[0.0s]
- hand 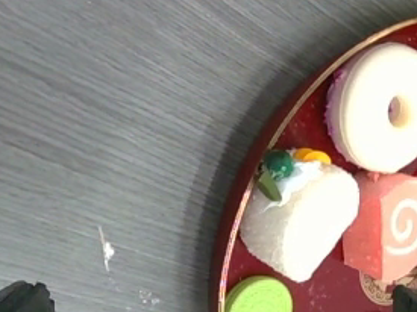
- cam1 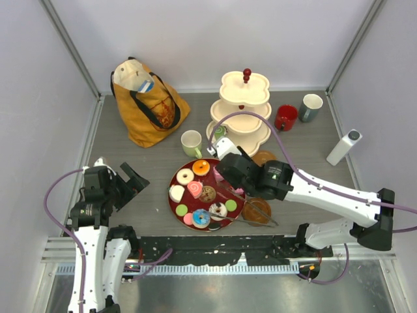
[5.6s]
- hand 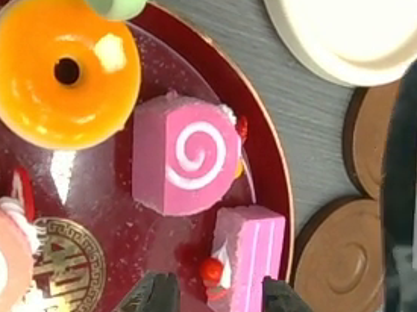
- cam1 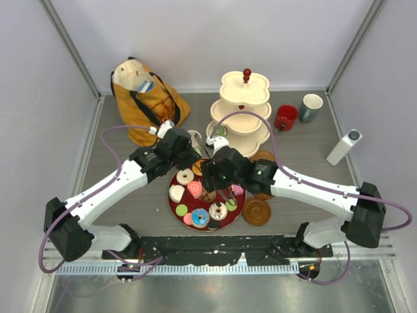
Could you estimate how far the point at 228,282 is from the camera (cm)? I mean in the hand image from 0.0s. roughly 31.5 cm
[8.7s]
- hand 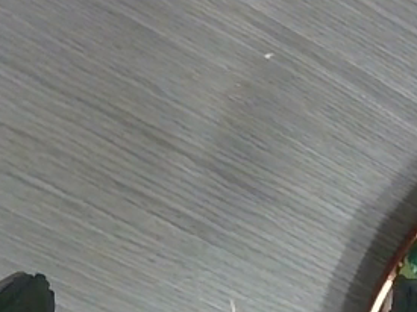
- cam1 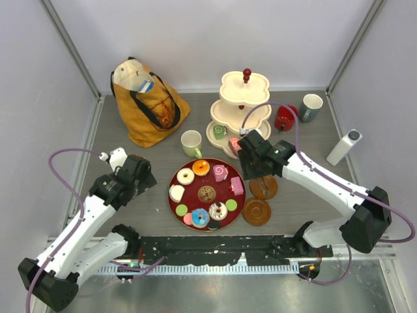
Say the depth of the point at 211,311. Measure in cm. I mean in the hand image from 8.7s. roughly 27.6 cm
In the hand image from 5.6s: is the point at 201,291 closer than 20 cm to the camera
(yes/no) no
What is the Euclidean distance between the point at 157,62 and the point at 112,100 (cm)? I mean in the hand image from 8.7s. roughly 2.5 cm
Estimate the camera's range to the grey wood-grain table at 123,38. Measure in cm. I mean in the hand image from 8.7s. roughly 26.3 cm
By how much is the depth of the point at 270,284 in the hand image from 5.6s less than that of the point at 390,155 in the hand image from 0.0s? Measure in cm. 18.3 cm
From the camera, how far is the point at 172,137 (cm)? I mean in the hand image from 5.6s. roughly 29.3 cm
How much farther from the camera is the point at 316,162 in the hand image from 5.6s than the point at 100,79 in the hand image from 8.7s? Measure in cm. 13.8 cm
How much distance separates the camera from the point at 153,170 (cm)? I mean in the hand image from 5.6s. roughly 30.3 cm
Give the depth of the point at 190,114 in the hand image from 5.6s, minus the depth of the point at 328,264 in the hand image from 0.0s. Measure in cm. -5.5 cm
